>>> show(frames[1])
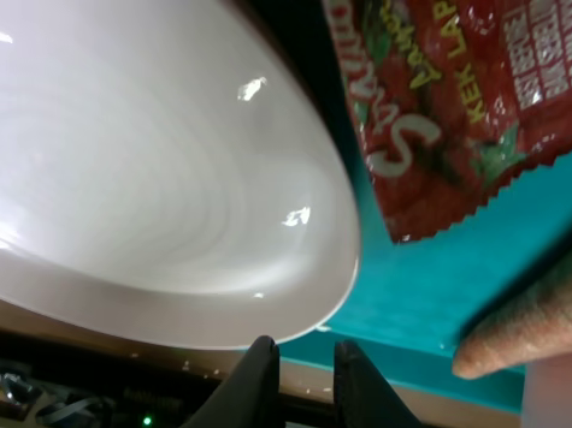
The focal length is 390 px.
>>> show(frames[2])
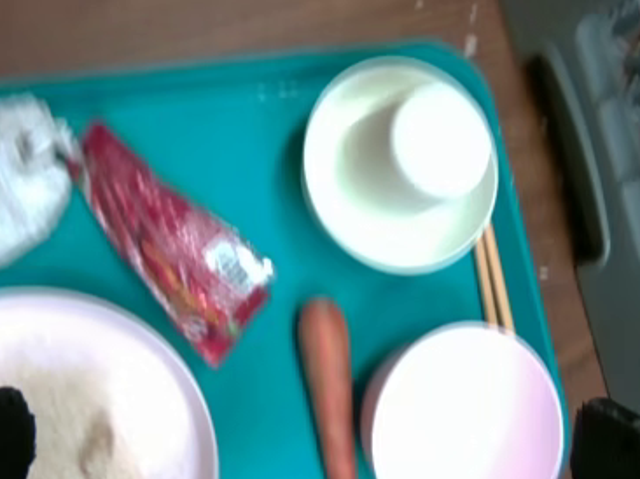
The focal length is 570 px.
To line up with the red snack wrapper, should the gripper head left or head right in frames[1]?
right
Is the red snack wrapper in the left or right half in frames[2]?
left
